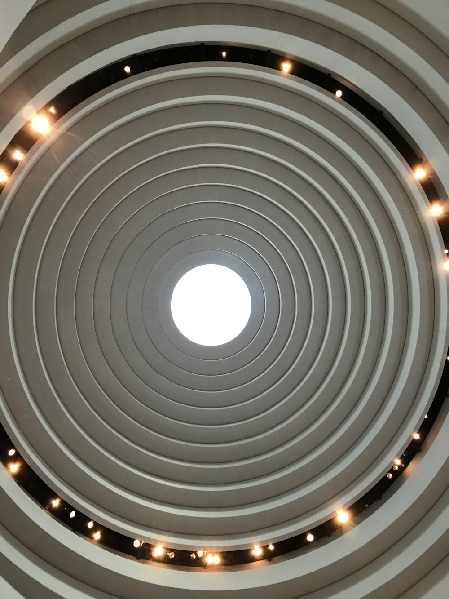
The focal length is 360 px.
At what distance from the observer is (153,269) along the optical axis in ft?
48.3

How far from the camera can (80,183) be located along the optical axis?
12.6 m

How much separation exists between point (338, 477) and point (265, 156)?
40.9 feet

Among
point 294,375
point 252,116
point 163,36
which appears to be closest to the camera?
point 163,36

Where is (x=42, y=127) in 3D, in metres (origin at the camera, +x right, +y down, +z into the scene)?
(-5.54, -5.23, 10.88)

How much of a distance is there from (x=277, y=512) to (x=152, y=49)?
16369 mm

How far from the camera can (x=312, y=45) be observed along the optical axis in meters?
10.6

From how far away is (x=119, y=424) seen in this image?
1420cm

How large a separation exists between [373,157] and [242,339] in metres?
8.59

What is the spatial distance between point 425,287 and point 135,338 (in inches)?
445

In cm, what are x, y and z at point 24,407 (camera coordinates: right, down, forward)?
(-690, 374, 1233)

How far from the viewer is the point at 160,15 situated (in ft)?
33.5

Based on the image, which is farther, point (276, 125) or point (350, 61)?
point (276, 125)

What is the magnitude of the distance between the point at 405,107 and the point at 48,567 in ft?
58.4

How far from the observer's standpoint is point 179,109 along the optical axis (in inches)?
491

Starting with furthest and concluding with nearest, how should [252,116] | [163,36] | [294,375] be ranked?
1. [294,375]
2. [252,116]
3. [163,36]

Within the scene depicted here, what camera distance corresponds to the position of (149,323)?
49.5 feet

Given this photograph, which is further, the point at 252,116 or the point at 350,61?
the point at 252,116

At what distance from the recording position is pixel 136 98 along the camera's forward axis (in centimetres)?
1173

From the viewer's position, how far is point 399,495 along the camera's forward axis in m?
12.2

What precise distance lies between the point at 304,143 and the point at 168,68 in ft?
17.1

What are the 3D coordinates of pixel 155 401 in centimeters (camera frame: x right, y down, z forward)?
(-290, 424, 1492)
